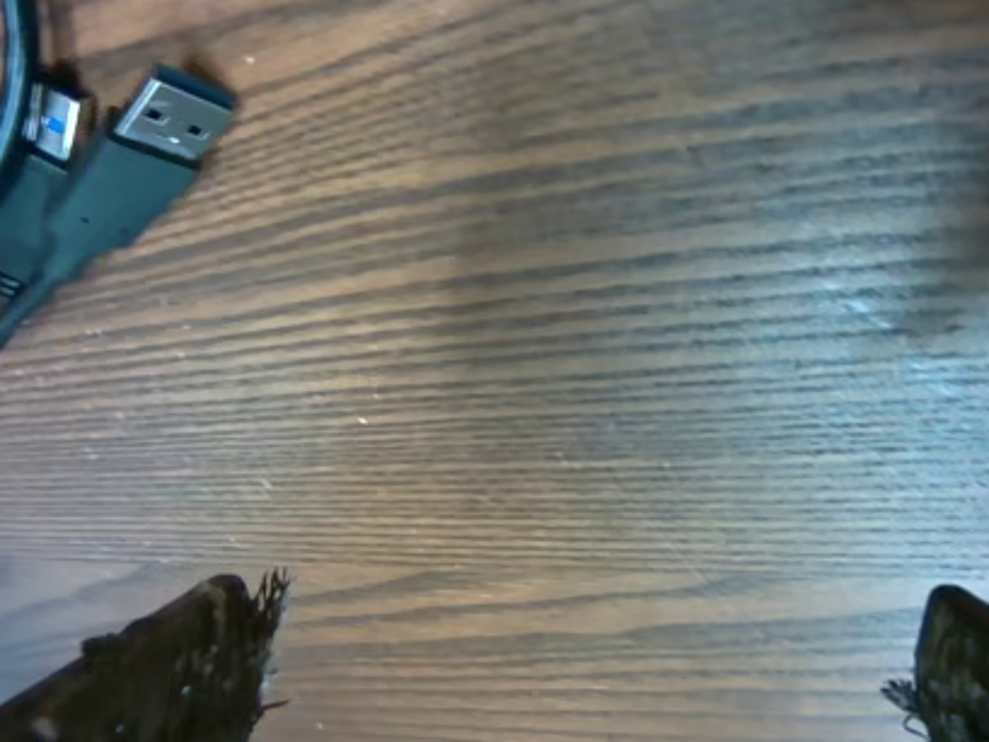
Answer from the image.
The forward offset of the silver connector at (177, 119) from the gripper's fingertips along the gripper's pointing direction is 2.0 inches.
The vertical component of the silver connector at (177, 119)'s offset from the gripper axis, in the wrist image, is 2.0 inches up.
The horizontal offset in the image from the tool tip to the silver connector at (177, 119) is 2.6 inches left.
